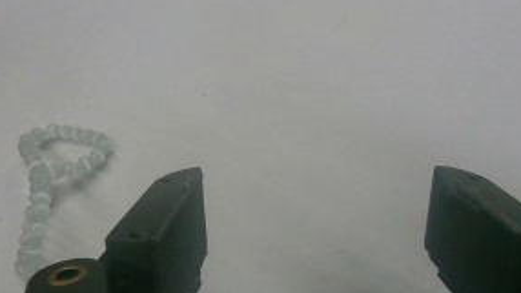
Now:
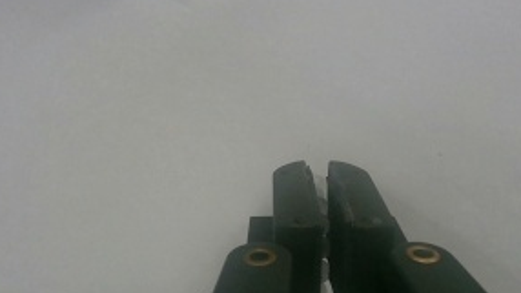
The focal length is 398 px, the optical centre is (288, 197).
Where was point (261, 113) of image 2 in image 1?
[46, 86]
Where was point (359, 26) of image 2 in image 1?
[147, 1]
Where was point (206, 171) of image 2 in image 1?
out of view
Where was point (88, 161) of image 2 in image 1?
out of view
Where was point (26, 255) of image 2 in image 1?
out of view
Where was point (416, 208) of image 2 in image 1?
[178, 141]
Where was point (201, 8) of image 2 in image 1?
out of view
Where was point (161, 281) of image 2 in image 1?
out of view
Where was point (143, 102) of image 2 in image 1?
out of view
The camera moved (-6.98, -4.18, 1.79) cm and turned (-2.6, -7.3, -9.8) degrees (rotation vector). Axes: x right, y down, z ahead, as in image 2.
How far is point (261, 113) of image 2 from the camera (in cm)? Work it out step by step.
Same point in image 1: (46, 86)
Lens distortion: small
With the camera's turn undone = (46, 86) rotated by (2.6, 7.3, 9.8) degrees = (130, 40)
Disparity in x = 130 - 261 = -131 px
Pixels from centre = 130 - 288 = -158 px
Depth = (focal length · move right - pixels from centre · move ahead) / disparity = (398 · (-6.98) - (-158) · 1.79) / (-131) = (-2778.04 - (-282.82)) / (-131) = -2495.22 / (-131) = 19.0 cm
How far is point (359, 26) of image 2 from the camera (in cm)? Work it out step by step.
Same point in image 1: (147, 1)
Lens distortion: small
With the camera's turn undone = (147, 1) rotated by (2.6, 7.3, 9.8) degrees = (235, -32)
Disparity in x = 235 - 359 = -124 px
Pixels from centre = 235 - 288 = -53 px
Depth = (focal length · move right - pixels from centre · move ahead) / disparity = (398 · (-6.98) - (-53) · 1.79) / (-124) = (-2778.04 - (-94.87)) / (-124) = -2683.17 / (-124) = 21.6 cm
